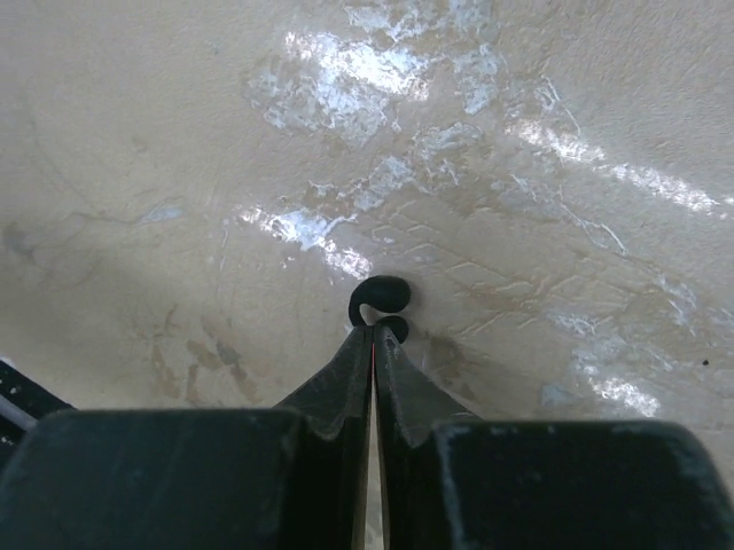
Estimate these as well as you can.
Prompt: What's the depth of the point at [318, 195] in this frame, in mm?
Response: 175 millimeters.

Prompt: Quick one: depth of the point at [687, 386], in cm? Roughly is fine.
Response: 15 centimeters.

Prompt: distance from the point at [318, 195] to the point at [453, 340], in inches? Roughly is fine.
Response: 3 inches.

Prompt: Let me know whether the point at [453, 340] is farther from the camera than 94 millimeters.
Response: Yes.

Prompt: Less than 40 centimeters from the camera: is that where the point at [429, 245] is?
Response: Yes.

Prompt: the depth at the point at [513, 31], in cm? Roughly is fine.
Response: 15 centimeters.

